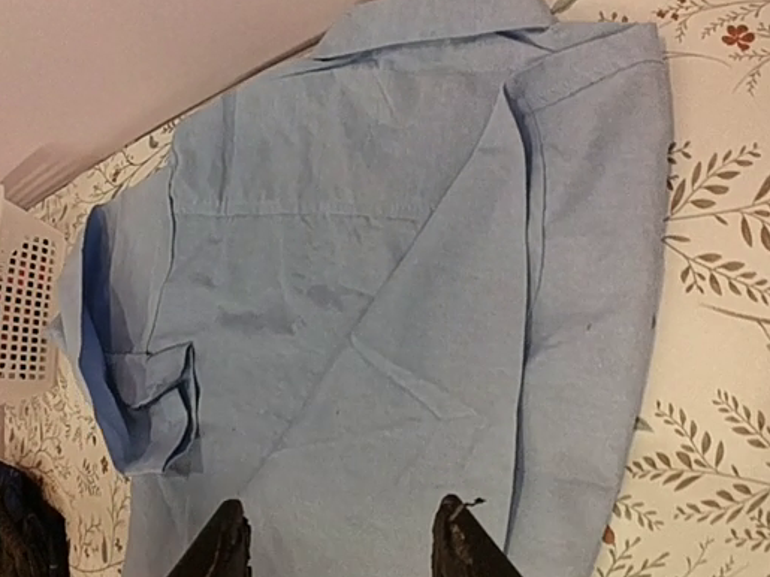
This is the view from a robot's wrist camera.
[request] I need to center on the blue cloth near (395, 253). Shift left or right?
[reply] That's right.
[request] How far forward along the gripper's axis does the blue cloth near (395, 253) sit relative to the gripper's fingertips, in centimetres?
[reply] Still 16.8 cm.
